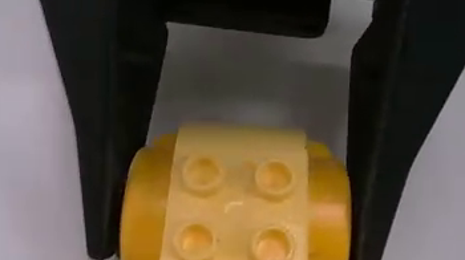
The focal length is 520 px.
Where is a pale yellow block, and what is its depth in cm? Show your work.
Position in the image: (237, 215)
Edges: (167, 202), (307, 204)
Apparent size = sqrt((307 - 167)**2 + (204 - 202)**2) = 140 px
Real size ~ 3.1 cm
Depth = focal length * real size / apparent size = 520 * 3.1 / 140 = 11.5 cm
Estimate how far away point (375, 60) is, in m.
0.12
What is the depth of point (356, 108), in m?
0.14
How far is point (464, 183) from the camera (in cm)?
16.7
